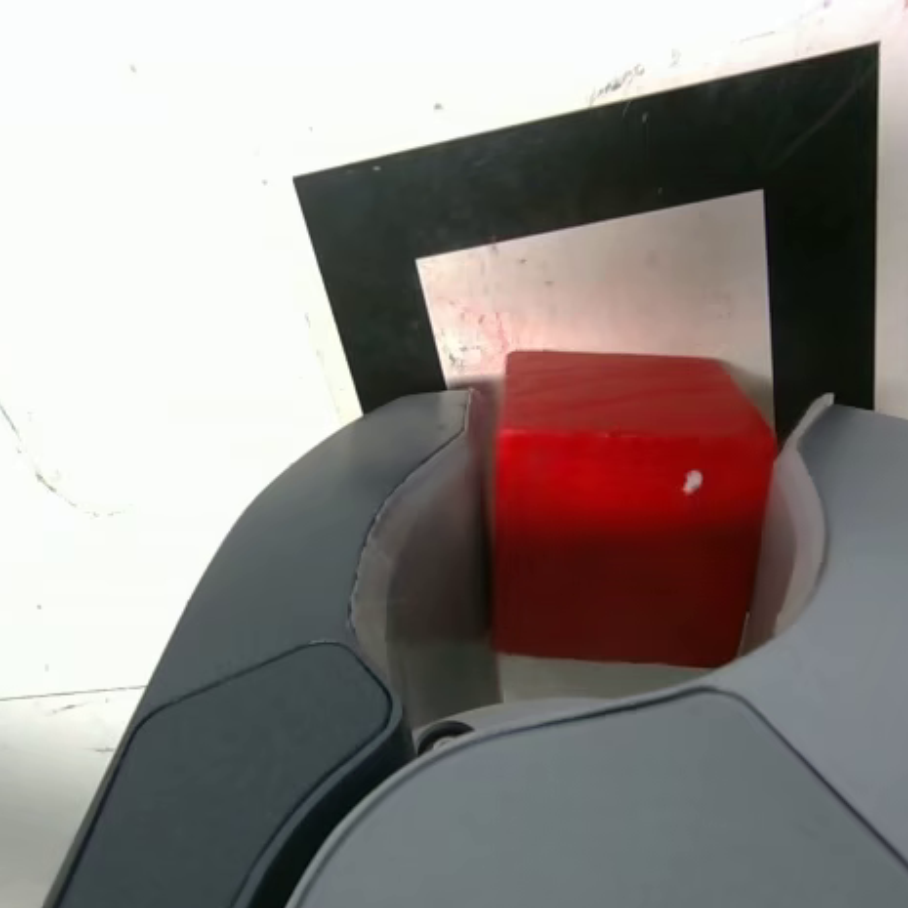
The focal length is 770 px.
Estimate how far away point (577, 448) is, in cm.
10.7
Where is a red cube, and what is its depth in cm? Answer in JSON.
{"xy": [625, 506], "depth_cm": 10.9}
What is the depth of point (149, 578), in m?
0.18
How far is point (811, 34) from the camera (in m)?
0.12
